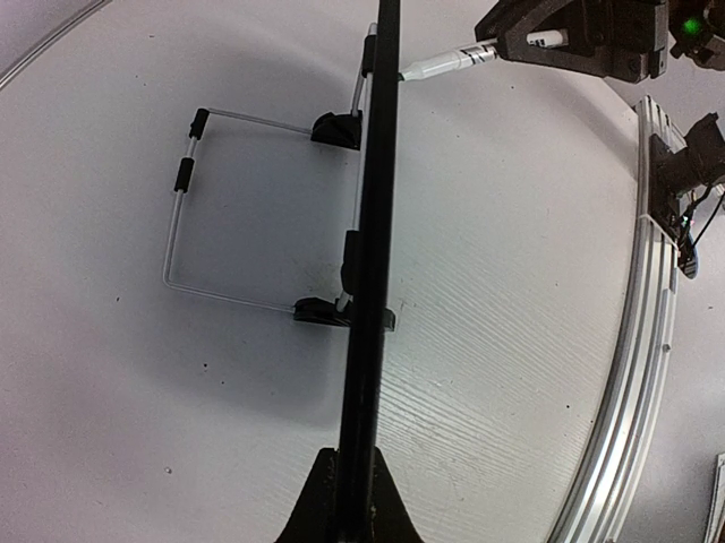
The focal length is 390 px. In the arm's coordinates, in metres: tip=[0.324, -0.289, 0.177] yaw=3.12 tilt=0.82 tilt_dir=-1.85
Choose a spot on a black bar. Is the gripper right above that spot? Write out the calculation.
Black bar: at (358, 429)
Going straight down, the gripper lands at: (288, 420)
Offset right in the picture ≈ -0.008 m, ignoring height (the point only appears right of the landing spot because of the viewpoint)
Offset up in the picture ≈ 0.011 m, ignoring height (the point only appears below the landing spot because of the viewpoint)
Picture right, in the arm's axes = (cos(yaw), sin(yaw)) = (cos(3.12), sin(3.12)) = (-1.000, 0.022)
Picture up, in the arm's axes = (-sin(yaw), cos(yaw)) = (-0.022, -1.000)
Move = offset right × picture right + offset up × picture up = -0.008 × (-1.000, 0.022) + 0.011 × (-0.022, -1.000) = (0.008, -0.011) m
New position = tip + move = (0.324, -0.289) + (0.008, -0.011) = (0.332, -0.300) m
Distance to move = √(0.008² + (-0.011)²) = 0.014 m
Lined up (within 0.02 m)? 0.014 < 0.02, so yes
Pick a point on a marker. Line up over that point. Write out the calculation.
Marker: at (477, 53)
Going straight down, the gripper lands at: (288, 420)
Offset right in the picture ≈ 0.054 m
Offset up in the picture ≈ 0.155 m
Picture right, in the arm's axes = (cos(yaw), sin(yaw)) = (cos(3.12), sin(3.12)) = (-1.000, 0.022)
Picture up, in the arm's axes = (-sin(yaw), cos(yaw)) = (-0.022, -1.000)
Move = offset right × picture right + offset up × picture up = 0.054 × (-1.000, 0.022) + 0.155 × (-0.022, -1.000) = (-0.057, -0.154) m
New position = tip + move = (0.324, -0.289) + (-0.057, -0.154) = (0.267, -0.443) m
Distance to move = √((-0.057)² + (-0.154)²) = 0.164 m
Lined up already (within 0.02 m)? 0.164 ≥ 0.02, so no
